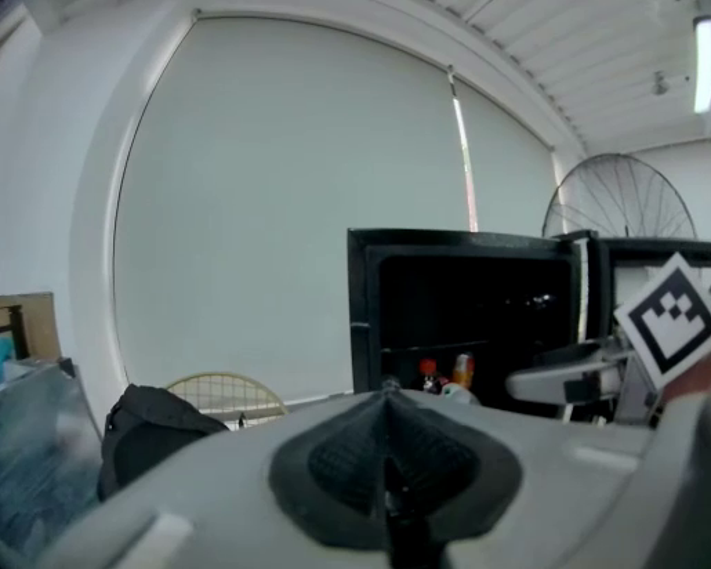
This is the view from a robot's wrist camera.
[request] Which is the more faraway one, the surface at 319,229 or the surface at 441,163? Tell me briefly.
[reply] Looks like the surface at 441,163.
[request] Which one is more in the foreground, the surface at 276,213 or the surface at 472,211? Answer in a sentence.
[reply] That's the surface at 276,213.
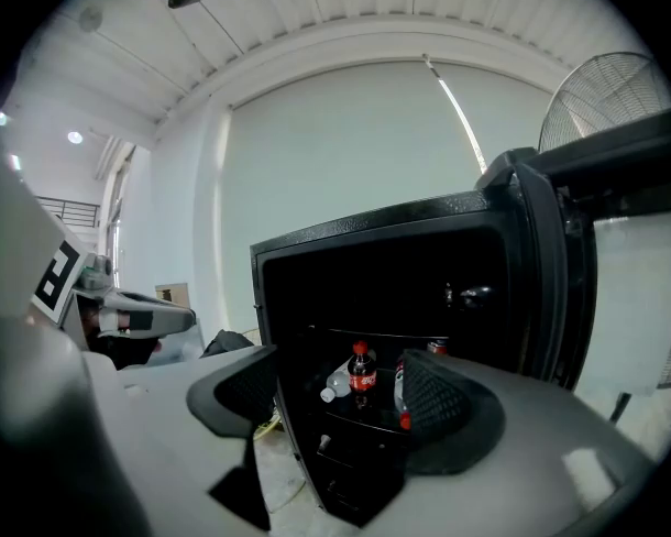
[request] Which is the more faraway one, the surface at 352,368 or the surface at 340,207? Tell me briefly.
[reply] Looks like the surface at 340,207.
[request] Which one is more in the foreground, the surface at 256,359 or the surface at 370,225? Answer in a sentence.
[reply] That's the surface at 256,359.
